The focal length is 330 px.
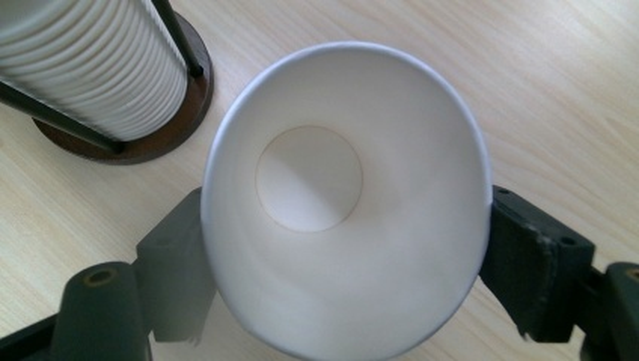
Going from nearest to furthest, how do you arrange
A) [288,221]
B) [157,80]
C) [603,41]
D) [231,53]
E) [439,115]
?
[439,115] → [288,221] → [157,80] → [231,53] → [603,41]

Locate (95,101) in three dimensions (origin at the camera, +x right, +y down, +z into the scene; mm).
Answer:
(-96, -34, 140)

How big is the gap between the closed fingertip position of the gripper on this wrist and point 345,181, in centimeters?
2.8

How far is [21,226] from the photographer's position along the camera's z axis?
0.19m

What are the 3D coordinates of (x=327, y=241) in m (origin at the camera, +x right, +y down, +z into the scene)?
(0.003, 0.024, 0.126)

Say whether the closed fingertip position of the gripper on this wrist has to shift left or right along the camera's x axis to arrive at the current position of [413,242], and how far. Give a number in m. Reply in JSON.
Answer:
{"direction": "right", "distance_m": 0.020}

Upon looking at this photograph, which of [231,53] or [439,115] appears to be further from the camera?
[231,53]

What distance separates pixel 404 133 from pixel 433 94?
0.058 feet

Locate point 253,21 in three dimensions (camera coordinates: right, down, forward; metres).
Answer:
(-0.044, -0.107, 0.220)

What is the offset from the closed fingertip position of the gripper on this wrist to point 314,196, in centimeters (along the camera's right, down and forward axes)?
(-1.1, 0.0, 2.6)

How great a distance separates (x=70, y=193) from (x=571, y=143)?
32.6 cm

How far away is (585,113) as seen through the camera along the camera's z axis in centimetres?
23.1

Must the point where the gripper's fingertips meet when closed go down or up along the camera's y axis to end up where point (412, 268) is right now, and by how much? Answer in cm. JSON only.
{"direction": "down", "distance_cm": 1.9}

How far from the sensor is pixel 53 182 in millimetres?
191

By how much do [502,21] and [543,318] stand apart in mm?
241

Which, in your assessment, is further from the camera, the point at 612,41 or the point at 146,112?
the point at 612,41

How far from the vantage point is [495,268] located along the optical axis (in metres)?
0.08

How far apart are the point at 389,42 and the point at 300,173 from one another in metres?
0.14

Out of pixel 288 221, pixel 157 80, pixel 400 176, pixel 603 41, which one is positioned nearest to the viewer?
pixel 400 176

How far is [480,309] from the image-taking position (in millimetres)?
196

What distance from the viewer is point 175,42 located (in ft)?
0.54

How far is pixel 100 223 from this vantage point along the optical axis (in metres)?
0.19

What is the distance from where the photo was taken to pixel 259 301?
0.08m

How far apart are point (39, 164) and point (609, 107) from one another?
14.90 inches

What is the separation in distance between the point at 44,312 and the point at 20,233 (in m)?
0.05

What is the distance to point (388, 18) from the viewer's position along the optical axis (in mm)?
230

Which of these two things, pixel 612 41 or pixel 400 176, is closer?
pixel 400 176
